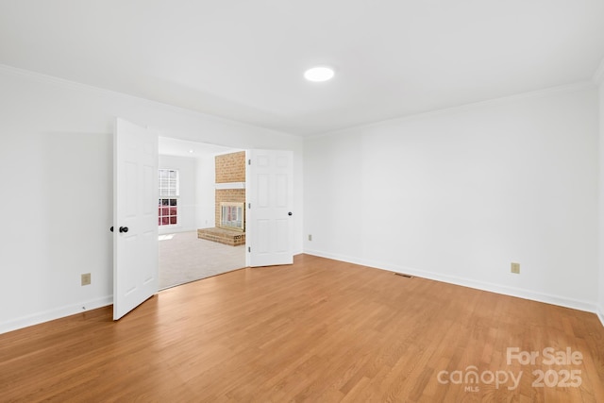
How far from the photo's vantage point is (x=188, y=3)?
5.29 feet

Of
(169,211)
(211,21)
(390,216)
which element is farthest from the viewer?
(169,211)

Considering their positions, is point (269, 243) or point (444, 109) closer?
point (444, 109)

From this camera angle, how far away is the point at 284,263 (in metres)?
4.67

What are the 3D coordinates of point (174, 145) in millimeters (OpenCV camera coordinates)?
(-3326, -1448, 6762)

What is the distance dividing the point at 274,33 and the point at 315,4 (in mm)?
416

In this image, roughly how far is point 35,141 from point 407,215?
459 cm

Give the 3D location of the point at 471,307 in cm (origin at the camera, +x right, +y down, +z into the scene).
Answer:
(189, 118, 290)

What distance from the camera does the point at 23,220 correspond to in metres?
2.48

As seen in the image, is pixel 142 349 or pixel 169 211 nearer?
pixel 142 349

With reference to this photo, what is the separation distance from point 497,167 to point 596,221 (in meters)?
1.05

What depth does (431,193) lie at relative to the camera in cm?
382

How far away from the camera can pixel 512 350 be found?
2.11 m

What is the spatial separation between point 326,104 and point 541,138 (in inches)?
100

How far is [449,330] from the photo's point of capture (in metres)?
2.41

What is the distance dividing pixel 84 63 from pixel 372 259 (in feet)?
14.6

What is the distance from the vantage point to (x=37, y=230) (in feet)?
8.37

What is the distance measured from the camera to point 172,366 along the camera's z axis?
189 cm

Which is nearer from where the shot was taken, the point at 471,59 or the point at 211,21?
the point at 211,21

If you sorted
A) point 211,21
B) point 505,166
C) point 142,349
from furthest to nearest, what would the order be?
1. point 505,166
2. point 142,349
3. point 211,21

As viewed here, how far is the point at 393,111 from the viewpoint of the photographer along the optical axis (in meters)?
3.76

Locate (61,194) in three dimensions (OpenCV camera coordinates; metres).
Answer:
(-2.48, -0.07, 2.68)

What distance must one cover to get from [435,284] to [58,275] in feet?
14.7
